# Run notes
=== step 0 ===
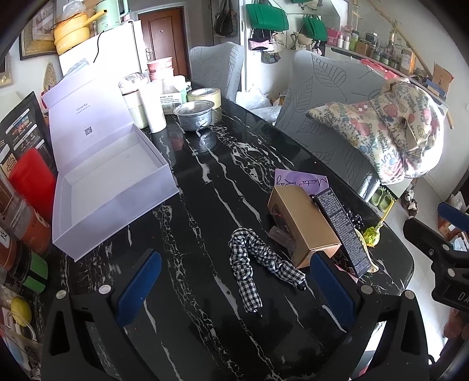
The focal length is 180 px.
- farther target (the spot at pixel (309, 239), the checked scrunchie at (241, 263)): checked scrunchie at (241, 263)
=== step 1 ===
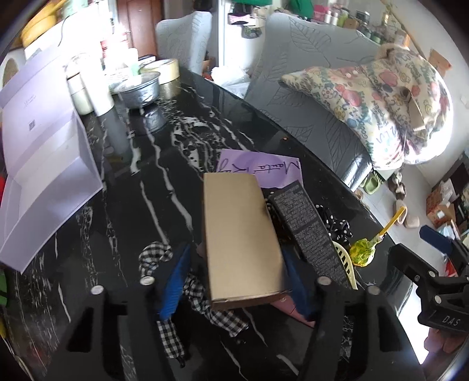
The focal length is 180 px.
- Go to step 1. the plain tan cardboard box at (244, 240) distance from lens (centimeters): 10.7
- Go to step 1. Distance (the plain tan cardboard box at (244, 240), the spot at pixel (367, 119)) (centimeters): 27.2
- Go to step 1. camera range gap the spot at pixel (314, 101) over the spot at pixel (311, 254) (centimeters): 21.5
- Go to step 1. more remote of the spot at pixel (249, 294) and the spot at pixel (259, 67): spot at pixel (259, 67)
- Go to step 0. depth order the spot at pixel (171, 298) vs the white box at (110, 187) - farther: white box at (110, 187)
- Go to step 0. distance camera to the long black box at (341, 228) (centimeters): 18.2
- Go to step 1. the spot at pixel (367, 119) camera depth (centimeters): 20.6
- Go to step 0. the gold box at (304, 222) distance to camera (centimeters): 17.7
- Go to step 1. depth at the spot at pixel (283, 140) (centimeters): 23.5
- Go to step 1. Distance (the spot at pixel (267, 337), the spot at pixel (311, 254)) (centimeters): 7.8
